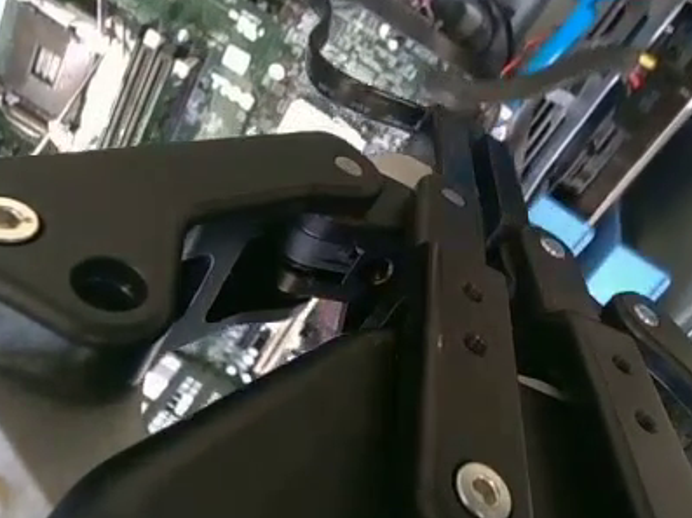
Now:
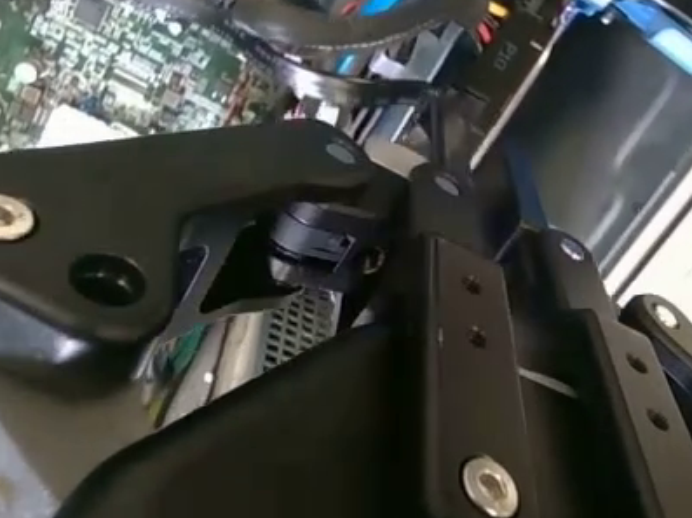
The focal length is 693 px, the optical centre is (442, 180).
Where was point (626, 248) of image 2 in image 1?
out of view
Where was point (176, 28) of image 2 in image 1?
[394, 45]
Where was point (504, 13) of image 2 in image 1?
[653, 64]
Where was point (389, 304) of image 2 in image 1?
on the gripper
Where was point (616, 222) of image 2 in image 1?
out of view
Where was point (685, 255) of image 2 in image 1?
out of view
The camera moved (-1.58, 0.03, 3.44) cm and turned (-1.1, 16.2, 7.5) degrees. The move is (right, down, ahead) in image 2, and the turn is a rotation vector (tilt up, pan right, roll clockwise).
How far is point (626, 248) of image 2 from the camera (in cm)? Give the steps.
Same point in image 1: out of view, so can't triangulate
Depth ≈ 19.3 cm
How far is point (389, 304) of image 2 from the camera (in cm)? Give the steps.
Same point in image 1: it moves with the camera, so can't triangulate
Depth ≈ 9.7 cm
